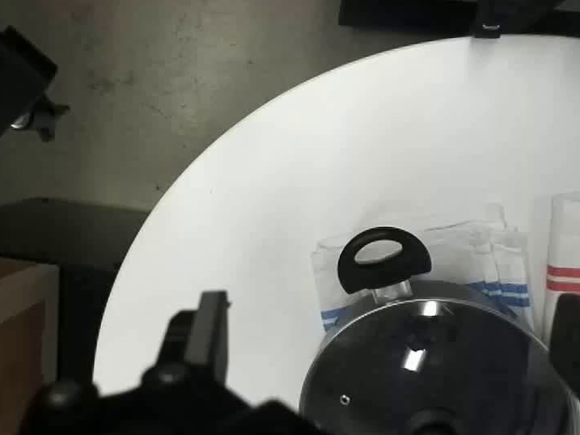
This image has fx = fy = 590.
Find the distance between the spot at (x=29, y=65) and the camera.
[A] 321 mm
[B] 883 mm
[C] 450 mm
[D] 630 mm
[A] 321 mm
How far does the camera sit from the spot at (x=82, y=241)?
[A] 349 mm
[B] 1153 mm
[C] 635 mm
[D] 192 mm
[B] 1153 mm
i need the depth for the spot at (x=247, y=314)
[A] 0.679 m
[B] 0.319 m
[A] 0.679 m
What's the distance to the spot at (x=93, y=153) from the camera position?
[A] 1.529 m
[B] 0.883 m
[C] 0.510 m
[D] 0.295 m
[A] 1.529 m
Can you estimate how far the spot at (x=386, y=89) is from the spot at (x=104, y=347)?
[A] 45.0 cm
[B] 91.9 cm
[A] 45.0 cm
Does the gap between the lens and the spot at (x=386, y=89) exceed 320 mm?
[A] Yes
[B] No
[A] Yes
